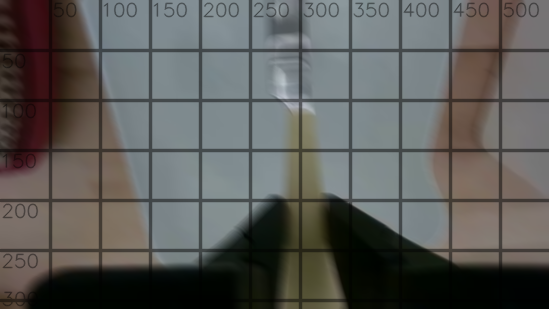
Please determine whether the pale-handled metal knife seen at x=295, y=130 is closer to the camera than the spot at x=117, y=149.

Yes

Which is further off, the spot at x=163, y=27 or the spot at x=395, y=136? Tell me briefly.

The spot at x=395, y=136, I'd say.

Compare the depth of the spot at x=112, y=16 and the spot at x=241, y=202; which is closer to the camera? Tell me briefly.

Should be the spot at x=112, y=16.

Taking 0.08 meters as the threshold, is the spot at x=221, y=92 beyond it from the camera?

Yes

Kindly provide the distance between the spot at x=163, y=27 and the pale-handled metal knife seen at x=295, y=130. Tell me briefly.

Roughly 0.106 meters.

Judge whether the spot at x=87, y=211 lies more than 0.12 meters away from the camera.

Yes

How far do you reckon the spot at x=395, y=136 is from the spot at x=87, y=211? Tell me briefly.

That's roughly 0.232 meters.

